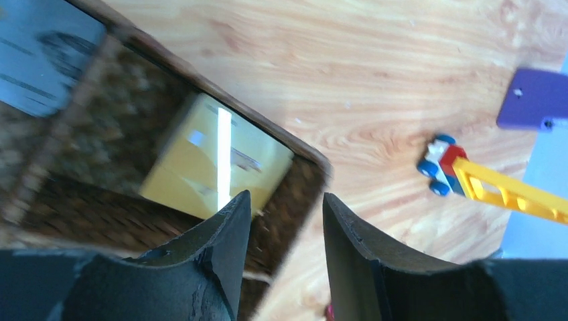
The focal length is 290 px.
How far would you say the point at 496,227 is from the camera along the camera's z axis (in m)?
0.737

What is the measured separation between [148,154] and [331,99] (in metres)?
0.175

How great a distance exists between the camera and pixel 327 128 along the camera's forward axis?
0.298 meters

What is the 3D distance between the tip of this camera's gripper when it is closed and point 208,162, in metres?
0.074

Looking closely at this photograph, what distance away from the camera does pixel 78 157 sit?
181 millimetres

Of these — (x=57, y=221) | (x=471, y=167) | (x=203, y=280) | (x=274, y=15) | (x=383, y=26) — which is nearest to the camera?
(x=203, y=280)

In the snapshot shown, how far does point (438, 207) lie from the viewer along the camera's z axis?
50.4 centimetres

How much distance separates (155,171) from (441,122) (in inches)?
15.66

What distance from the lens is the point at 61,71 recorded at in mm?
155

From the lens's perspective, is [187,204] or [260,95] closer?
[187,204]

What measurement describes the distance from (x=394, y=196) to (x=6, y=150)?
40.2 cm

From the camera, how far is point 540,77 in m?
0.496

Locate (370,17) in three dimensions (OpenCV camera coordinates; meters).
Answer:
(0.081, -0.146, 0.286)

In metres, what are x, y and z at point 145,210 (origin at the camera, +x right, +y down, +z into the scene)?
(-0.098, 0.032, 0.196)

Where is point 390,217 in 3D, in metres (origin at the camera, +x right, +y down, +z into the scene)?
(0.147, 0.079, 0.421)

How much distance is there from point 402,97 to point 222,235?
1.075 ft

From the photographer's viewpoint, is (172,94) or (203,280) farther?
(172,94)

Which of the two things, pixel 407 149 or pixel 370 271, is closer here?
pixel 370 271

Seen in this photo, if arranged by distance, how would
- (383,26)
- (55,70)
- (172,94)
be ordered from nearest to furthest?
(55,70), (172,94), (383,26)

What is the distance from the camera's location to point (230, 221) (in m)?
0.100

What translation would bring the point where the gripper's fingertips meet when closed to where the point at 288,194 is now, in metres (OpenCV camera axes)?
(0.001, 0.007, 0.080)

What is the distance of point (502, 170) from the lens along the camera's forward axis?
0.636 m

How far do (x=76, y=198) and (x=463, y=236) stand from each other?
2.262ft

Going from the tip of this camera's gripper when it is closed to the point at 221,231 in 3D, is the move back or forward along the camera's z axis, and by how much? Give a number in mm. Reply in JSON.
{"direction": "back", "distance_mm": 59}

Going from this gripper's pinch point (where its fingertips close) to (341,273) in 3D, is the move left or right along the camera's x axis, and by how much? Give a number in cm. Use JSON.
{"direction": "right", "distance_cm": 1.9}

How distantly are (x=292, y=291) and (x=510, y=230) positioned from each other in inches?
30.61

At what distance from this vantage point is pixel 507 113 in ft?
1.716
